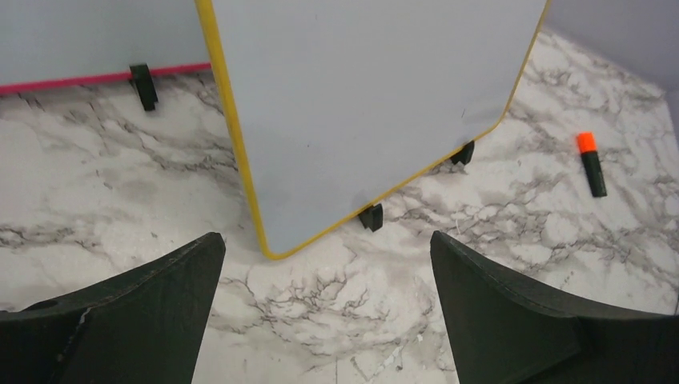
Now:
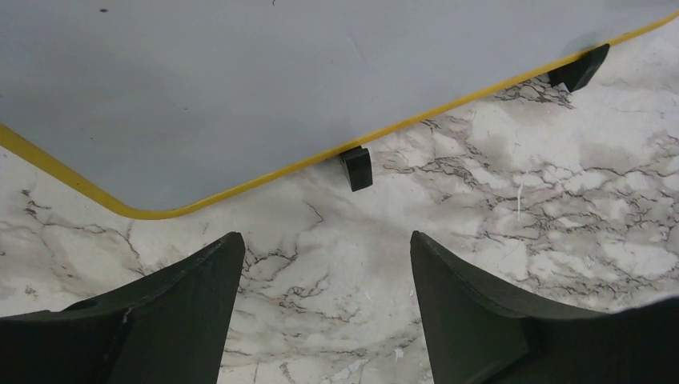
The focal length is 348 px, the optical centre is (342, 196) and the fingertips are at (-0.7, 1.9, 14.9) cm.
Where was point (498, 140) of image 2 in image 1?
[437, 196]
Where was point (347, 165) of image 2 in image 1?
[363, 220]
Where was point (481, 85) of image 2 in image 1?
[422, 165]
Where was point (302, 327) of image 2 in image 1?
[358, 329]
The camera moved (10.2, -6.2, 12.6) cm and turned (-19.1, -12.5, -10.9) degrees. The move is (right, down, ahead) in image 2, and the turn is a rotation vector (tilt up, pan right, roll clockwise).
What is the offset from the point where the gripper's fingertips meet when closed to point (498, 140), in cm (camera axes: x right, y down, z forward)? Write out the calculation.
Same point in image 1: (437, 196)
Lens distortion: small
Corrected for the turn = (437, 196) rotated by (19.1, 12.5, 10.9) degrees = (543, 99)
Shift in x = 543 - 498 = 45 px
Pixels from centre = 543 - 342 = 201 px
Depth = (focal length × move right - pixels from centre × move ahead) / shift = (348 × 10.2 - 201 × 12.6) / 45 = (3549.6 - 2532.6) / 45 = 1017 / 45 = 22.6 cm
Right of the camera = (x - centre x) × depth / focal length = (498 - 342) × 22.6 / 348 = 10.1 cm
Down from the camera = (y - centre y) × depth / focal length = (140 - 196) × 22.6 / 348 = -3.6 cm
Offset = (right, down, depth) - fingertips = (10.1, -3.6, 22.6) - (-0.7, 1.9, 14.9) = (10.8, -5.5, 7.7) cm
Is that point where the fingertips would close? no
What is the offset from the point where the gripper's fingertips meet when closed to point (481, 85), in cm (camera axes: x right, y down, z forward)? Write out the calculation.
Same point in image 1: (422, 165)
Lens distortion: small
Corrected for the turn = (422, 165) rotated by (19.1, 12.5, 10.9) degrees = (537, 59)
Shift in x = 537 - 481 = 56 px
Pixels from centre = 537 - 342 = 195 px
Depth = (focal length × move right - pixels from centre × move ahead) / shift = (348 × 10.2 - 195 × 12.6) / 56 = (3549.6 - 2457) / 56 = 1092.6 / 56 = 19.5 cm
Right of the camera = (x - centre x) × depth / focal length = (481 - 342) × 19.5 / 348 = 7.8 cm
Down from the camera = (y - centre y) × depth / focal length = (85 - 196) × 19.5 / 348 = -6.2 cm
Offset = (right, down, depth) - fingertips = (7.8, -6.2, 19.5) - (-0.7, 1.9, 14.9) = (8.5, -8.1, 4.6) cm
Is that point where the fingertips would close? no
